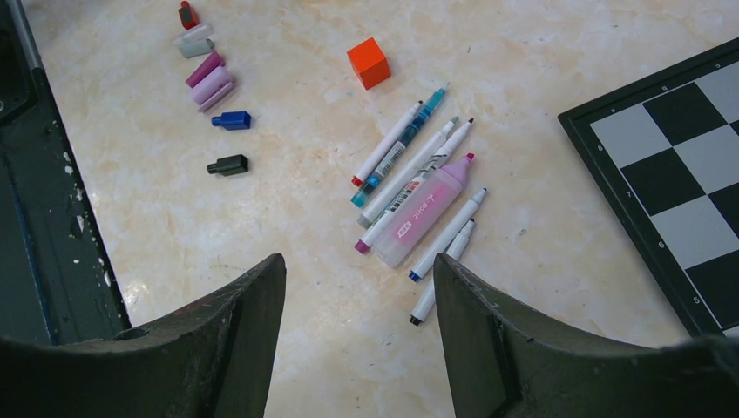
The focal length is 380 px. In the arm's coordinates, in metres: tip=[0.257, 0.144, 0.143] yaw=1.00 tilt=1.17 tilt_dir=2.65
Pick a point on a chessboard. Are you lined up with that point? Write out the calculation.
Chessboard: pixel (653, 134)
Where the gripper would land if lowered vertically: (396, 291)
Offset right in the picture ≈ 0.175 m
Offset up in the picture ≈ 0.096 m
Picture right, in the arm's axes = (cos(yaw), sin(yaw)) = (cos(1.00), sin(1.00)) = (0.540, 0.841)
Picture up, in the arm's axes = (-sin(yaw), cos(yaw)) = (-0.841, 0.540)
Move = offset right * picture right + offset up * picture up = 0.175 * (0.540, 0.841) + 0.096 * (-0.841, 0.540) = (0.014, 0.199) m
Target = tip + move = (0.257, 0.144) + (0.014, 0.199) = (0.271, 0.343) m
Length of the move = sqrt(0.014^2 + 0.199^2) = 0.199 m
Lined up (within 0.02 m)? 0.199 >= 0.02, so no
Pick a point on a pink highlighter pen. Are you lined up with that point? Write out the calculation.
Pink highlighter pen: pixel (430, 200)
Where the gripper would land if lowered vertically: (396, 291)
Offset right in the picture ≈ 0.027 m
Offset up in the picture ≈ 0.063 m
Picture right, in the arm's axes = (cos(yaw), sin(yaw)) = (cos(1.00), sin(1.00)) = (0.540, 0.841)
Picture up, in the arm's axes = (-sin(yaw), cos(yaw)) = (-0.841, 0.540)
Move = offset right * picture right + offset up * picture up = 0.027 * (0.540, 0.841) + 0.063 * (-0.841, 0.540) = (-0.038, 0.057) m
Target = tip + move = (0.257, 0.144) + (-0.038, 0.057) = (0.219, 0.201) m
Length of the move = sqrt((-0.038)^2 + 0.057^2) = 0.069 m
Lined up (within 0.02 m)? 0.069 >= 0.02, so no
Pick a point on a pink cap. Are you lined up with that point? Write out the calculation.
Pink cap: pixel (213, 61)
Where the gripper would land if lowered vertically: (396, 291)
Offset right in the picture ≈ -0.166 m
Offset up in the picture ≈ 0.213 m
Picture right, in the arm's axes = (cos(yaw), sin(yaw)) = (cos(1.00), sin(1.00)) = (0.540, 0.841)
Picture up, in the arm's axes = (-sin(yaw), cos(yaw)) = (-0.841, 0.540)
Move = offset right * picture right + offset up * picture up = -0.166 * (0.540, 0.841) + 0.213 * (-0.841, 0.540) = (-0.269, -0.025) m
Target = tip + move = (0.257, 0.144) + (-0.269, -0.025) = (-0.012, 0.119) m
Length of the move = sqrt((-0.269)^2 + (-0.025)^2) = 0.270 m
Lined up (within 0.02 m)? 0.270 >= 0.02, so no
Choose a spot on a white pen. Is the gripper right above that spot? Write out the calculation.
White pen: pixel (422, 267)
Where the gripper would land if lowered vertically: (396, 291)
Offset right in the picture ≈ 0.020 m
Offset up in the picture ≈ 0.015 m
Picture right, in the arm's axes = (cos(yaw), sin(yaw)) = (cos(1.00), sin(1.00)) = (0.540, 0.841)
Picture up, in the arm's axes = (-sin(yaw), cos(yaw)) = (-0.841, 0.540)
Move = offset right * picture right + offset up * picture up = 0.020 * (0.540, 0.841) + 0.015 * (-0.841, 0.540) = (-0.002, 0.025) m
Target = tip + move = (0.257, 0.144) + (-0.002, 0.025) = (0.255, 0.169) m
Length of the move = sqrt((-0.002)^2 + 0.025^2) = 0.025 m
Lined up (within 0.02 m)? 0.025 >= 0.02, so no
